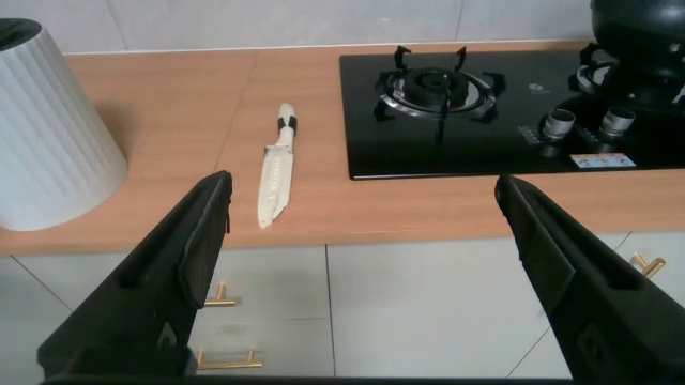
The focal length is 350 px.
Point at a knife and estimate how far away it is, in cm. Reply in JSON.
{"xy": [276, 171], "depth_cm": 47.1}
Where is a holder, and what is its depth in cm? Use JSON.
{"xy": [48, 128], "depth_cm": 36.2}
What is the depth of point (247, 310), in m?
0.56
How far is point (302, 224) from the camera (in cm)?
42.7
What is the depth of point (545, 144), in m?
0.54
